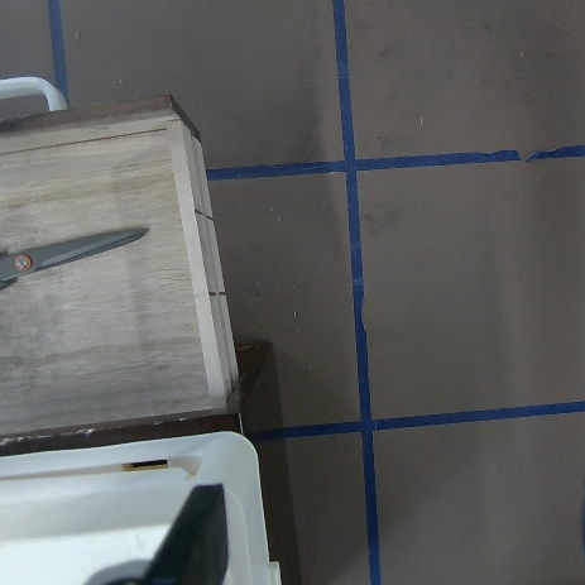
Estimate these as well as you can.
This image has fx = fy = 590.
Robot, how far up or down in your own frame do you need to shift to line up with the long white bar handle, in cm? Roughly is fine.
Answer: 16 up
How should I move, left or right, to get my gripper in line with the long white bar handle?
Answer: left
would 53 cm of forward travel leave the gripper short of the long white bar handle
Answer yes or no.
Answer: No.
